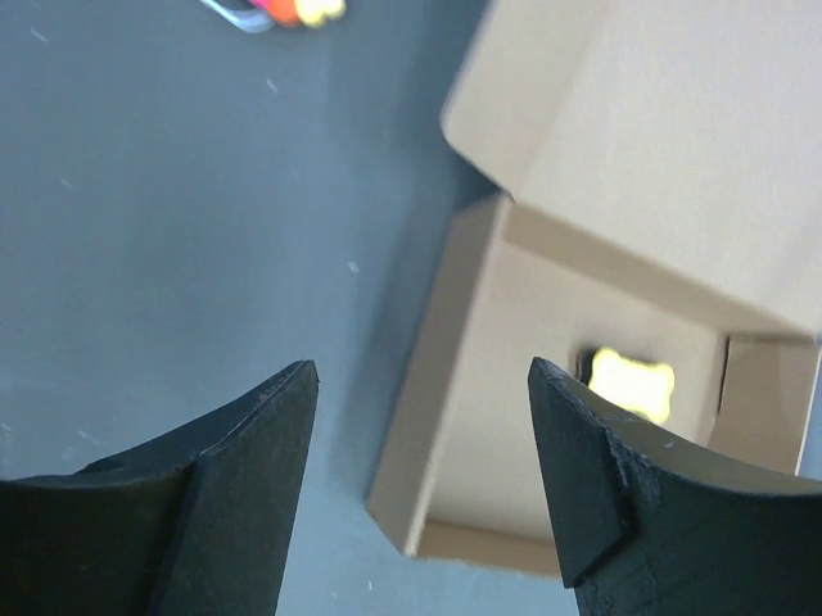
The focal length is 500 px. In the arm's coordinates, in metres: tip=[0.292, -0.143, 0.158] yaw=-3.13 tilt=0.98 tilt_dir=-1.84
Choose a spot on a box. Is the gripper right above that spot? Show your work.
Box: pixel (655, 223)
Going straight down, the gripper lands at: (326, 355)
Gap right in the image ≈ 0.165 m
Gap up in the image ≈ 0.072 m
Image right, in the arm's axes = (cos(yaw), sin(yaw)) = (cos(-3.13), sin(-3.13)) = (-1.000, -0.012)
Image up, in the arm's axes = (-sin(yaw), cos(yaw)) = (0.012, -1.000)
Move = gap right × image right + gap up × image up = 0.165 × (-1.000, -0.012) + 0.072 × (0.012, -1.000) = (-0.164, -0.074) m
Goal = tip + move = (0.292, -0.143) + (-0.164, -0.074) = (0.128, -0.217) m
Length of the move = √((-0.164)² + (-0.074)²) = 0.180 m
Lined up (within 0.02 m)? 0.180 ≥ 0.02, so no
